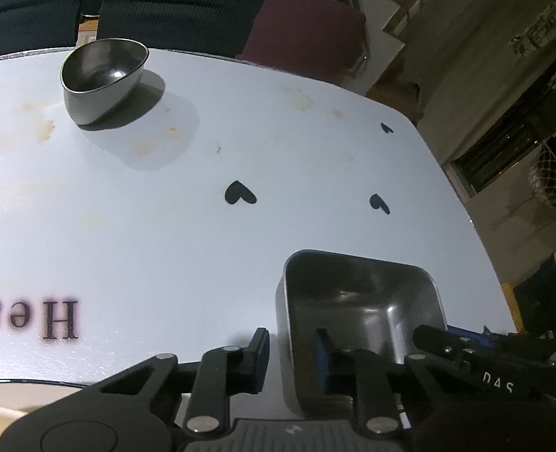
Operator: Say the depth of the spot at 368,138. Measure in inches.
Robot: 15.7 in
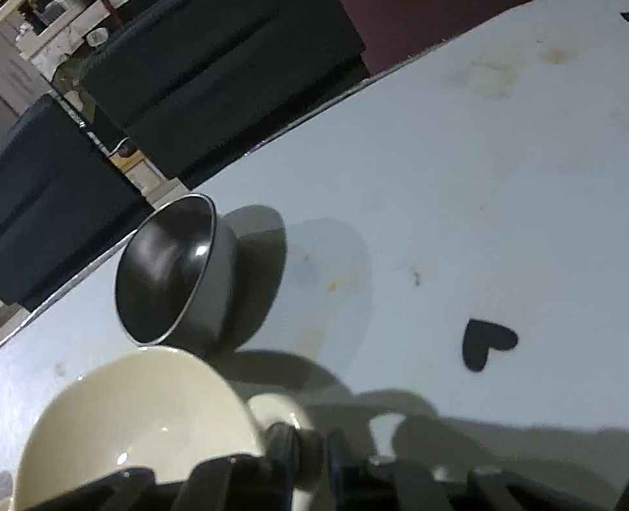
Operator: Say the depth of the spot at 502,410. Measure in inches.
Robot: 7.3 in
